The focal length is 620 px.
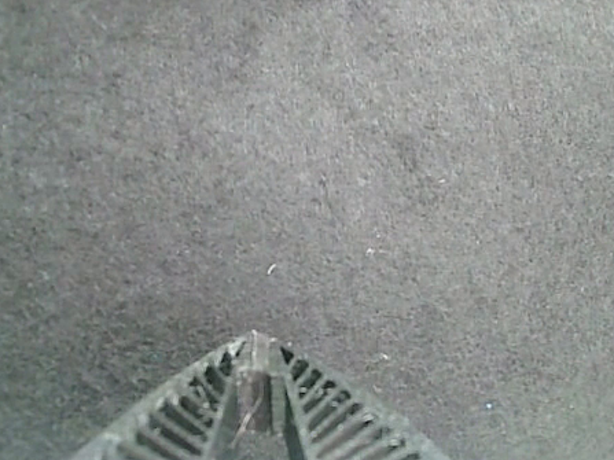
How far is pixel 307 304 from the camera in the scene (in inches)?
6.64

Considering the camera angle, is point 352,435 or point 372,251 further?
point 372,251

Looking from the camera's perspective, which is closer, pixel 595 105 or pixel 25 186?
pixel 25 186

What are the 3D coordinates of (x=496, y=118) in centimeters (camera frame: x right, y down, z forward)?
(5.8, -3.4, 19.5)

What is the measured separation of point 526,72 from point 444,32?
1.15 inches

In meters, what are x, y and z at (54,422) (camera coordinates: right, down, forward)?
(-0.061, 0.046, 0.148)

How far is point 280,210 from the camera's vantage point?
0.570ft

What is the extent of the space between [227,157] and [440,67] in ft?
0.24

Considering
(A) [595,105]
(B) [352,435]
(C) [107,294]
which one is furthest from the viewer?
(A) [595,105]

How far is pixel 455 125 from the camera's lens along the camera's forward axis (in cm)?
19.2

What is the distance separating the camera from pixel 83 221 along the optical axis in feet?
0.53

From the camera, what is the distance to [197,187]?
17.0 cm

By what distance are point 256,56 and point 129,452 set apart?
0.12m

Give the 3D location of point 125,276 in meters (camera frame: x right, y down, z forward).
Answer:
(-0.047, 0.012, 0.161)

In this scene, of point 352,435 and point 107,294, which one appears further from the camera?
point 107,294

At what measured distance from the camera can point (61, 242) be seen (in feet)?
0.52

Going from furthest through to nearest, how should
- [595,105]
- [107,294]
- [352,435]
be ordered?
[595,105] > [107,294] > [352,435]

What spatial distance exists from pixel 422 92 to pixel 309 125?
3.8 cm

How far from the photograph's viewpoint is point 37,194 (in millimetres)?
161

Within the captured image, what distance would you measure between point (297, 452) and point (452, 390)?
81mm

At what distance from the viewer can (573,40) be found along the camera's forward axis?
20.9 cm

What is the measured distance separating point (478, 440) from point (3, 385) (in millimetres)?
123

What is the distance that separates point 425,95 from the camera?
19.2 cm
